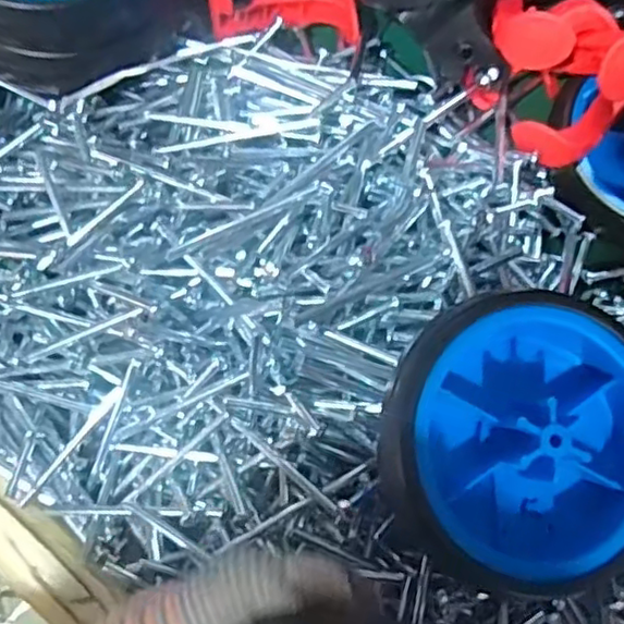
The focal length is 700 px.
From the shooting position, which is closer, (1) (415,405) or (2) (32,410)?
(1) (415,405)

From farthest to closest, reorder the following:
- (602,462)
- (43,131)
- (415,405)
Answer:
(43,131), (602,462), (415,405)

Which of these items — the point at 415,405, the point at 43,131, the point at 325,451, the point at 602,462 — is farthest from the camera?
the point at 43,131

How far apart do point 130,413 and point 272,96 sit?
20.4 centimetres

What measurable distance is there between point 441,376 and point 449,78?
0.697ft

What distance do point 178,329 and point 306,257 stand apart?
7.6 centimetres

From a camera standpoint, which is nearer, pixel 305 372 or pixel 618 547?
pixel 618 547

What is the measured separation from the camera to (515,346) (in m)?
0.33

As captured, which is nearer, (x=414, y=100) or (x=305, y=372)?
(x=305, y=372)

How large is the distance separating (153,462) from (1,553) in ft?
0.29

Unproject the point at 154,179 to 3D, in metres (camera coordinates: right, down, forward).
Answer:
(-0.083, -0.069, 0.377)

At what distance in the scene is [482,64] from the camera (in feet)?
1.37

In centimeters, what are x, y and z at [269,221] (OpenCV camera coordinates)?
(-2.2, -4.7, 37.4)

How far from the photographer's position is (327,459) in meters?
0.36

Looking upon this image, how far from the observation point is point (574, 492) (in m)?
0.32

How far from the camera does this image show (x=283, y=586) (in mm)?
212

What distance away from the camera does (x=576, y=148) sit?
1.330 ft

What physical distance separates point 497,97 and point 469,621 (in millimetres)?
291

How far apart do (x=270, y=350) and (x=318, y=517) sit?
87mm

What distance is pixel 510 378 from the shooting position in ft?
1.08

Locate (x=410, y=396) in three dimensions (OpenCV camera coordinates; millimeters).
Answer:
(41, 36, 291)

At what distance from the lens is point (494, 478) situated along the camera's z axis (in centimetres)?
31.3

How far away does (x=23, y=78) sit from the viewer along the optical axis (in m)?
0.45
